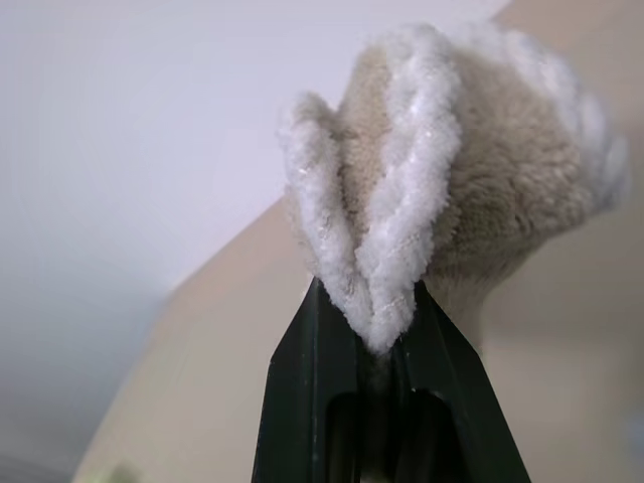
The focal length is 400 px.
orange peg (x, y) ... Not in view
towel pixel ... 401,191
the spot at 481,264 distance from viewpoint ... 0.083 metres
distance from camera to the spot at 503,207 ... 0.077 metres
